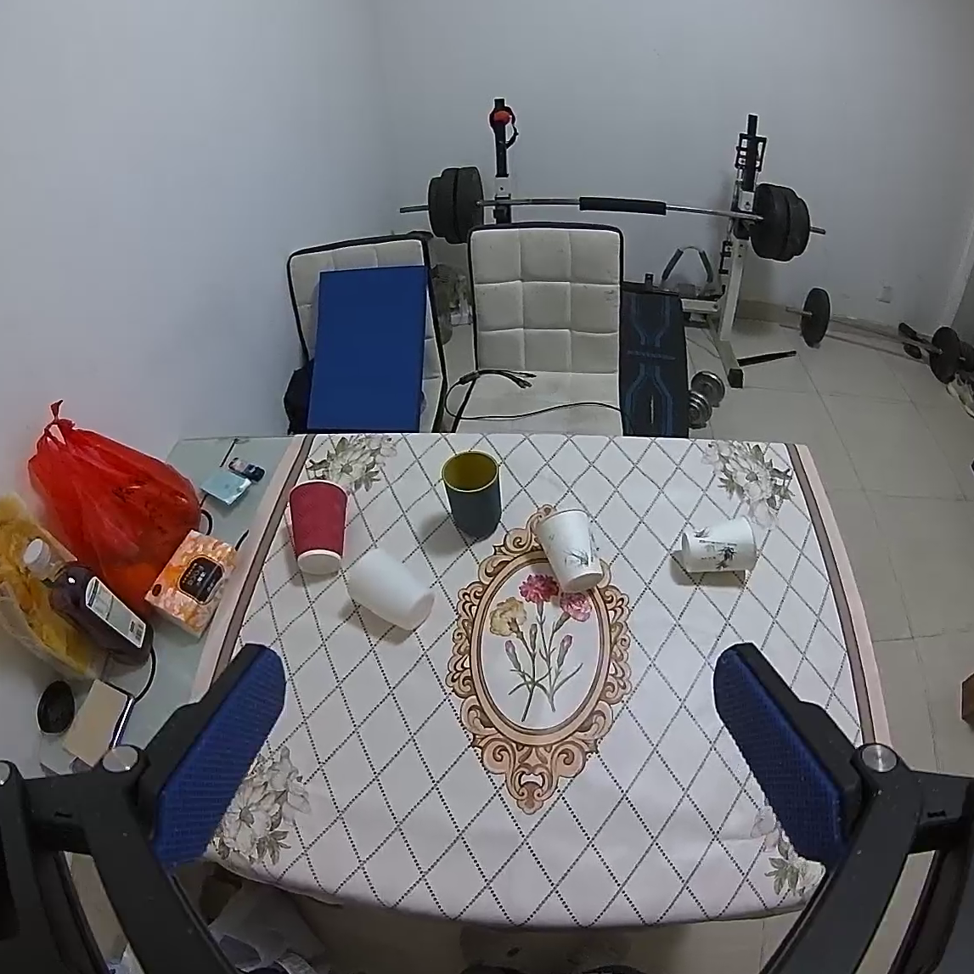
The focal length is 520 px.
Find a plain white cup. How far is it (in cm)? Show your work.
Location: (382, 584)
Edges: (353, 564), (426, 618)
Size in pixels = √((426 − 353)² + (618 − 564)²) = 91 px
Real size ≈ 11.5 cm
Distance from the camera = focal length × real size ÷ size in pixels = 520 × 11.5 ÷ 91 = 65.7 cm
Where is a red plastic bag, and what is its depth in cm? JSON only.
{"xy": [122, 508], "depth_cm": 64.1}
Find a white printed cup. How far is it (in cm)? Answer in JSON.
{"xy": [727, 546], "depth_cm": 63.6}
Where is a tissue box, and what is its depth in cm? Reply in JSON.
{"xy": [188, 588], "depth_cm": 65.2}
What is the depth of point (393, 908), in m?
0.425
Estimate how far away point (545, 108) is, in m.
1.799
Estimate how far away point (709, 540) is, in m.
0.645
